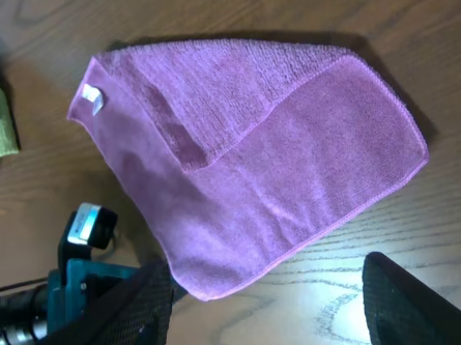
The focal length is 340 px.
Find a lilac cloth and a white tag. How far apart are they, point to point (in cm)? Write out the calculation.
Lilac cloth: pixel (257, 137), depth ≈ 30.4 cm
White tag: pixel (91, 94), depth ≈ 39.6 cm
Gap across the image ≈ 20.5 cm
Depth gap = 39.6 - 30.4 = 9.2 cm
Straight-line distance = √(gap across the image² + depth gap²) = √(20.5² + 9.2²) = 22.5 cm
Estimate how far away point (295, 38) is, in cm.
27.6
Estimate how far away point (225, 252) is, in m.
0.343
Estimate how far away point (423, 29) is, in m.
0.230
